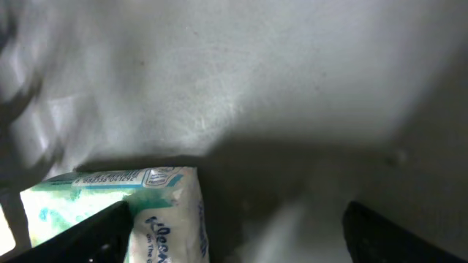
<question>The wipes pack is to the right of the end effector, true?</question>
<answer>no</answer>
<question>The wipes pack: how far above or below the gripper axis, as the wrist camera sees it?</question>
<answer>1.4 cm up</answer>
